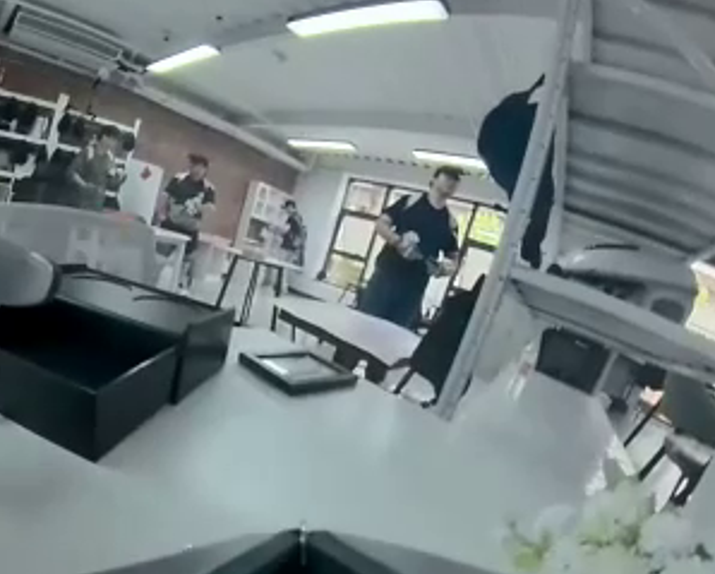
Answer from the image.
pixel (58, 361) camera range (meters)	0.31
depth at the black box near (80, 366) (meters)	0.31
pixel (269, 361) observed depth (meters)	0.51
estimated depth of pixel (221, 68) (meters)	4.16
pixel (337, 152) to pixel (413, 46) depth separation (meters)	2.53
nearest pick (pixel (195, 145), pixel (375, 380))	pixel (375, 380)
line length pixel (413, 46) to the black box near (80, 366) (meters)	3.64
